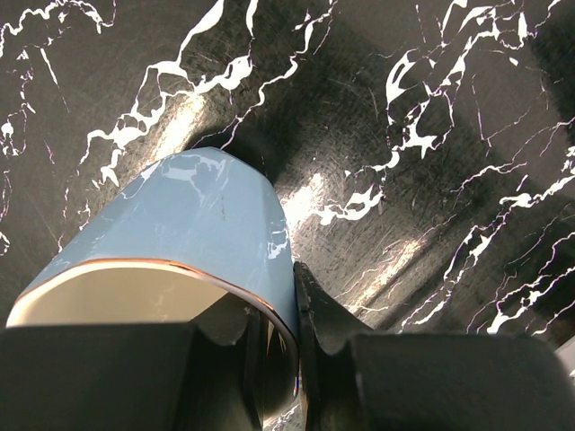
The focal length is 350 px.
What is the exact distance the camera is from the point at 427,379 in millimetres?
31

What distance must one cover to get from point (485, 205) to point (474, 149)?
39 millimetres

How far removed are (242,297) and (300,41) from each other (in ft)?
0.48

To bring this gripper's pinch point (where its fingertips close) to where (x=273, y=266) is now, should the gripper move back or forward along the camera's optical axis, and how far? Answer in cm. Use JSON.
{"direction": "back", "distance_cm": 3.0}

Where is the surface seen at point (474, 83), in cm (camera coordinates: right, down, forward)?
(10.5, -7.6, 19.5)

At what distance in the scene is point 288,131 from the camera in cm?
20.1

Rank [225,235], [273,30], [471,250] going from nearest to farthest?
1. [225,235]
2. [273,30]
3. [471,250]

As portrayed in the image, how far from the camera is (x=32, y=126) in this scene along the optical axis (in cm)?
19.3

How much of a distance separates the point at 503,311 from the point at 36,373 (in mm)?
297

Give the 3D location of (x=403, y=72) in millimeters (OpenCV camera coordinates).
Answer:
(63, -80, 191)

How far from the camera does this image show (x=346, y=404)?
5.2cm

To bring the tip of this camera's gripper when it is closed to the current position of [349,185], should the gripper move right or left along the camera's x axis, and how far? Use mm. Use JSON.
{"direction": "right", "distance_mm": 39}

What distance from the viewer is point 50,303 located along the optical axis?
0.10 metres

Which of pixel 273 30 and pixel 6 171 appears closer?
pixel 273 30

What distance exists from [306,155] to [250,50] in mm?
64

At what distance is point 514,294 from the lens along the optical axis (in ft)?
0.83

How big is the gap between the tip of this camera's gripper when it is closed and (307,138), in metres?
0.09

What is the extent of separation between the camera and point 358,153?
207 mm

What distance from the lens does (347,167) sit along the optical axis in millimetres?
210

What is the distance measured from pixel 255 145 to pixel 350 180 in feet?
0.20

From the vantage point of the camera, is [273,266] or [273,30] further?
[273,30]

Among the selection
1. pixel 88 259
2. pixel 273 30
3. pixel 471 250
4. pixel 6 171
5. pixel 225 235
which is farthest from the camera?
pixel 471 250

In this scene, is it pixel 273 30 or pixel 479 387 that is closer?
pixel 479 387

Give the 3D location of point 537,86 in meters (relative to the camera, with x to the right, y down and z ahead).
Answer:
(0.142, -0.075, 0.197)

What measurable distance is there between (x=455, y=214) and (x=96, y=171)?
0.22 metres

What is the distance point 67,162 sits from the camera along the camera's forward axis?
20.1 cm

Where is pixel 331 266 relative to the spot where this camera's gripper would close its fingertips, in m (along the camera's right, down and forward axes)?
(0.030, 0.013, 0.088)
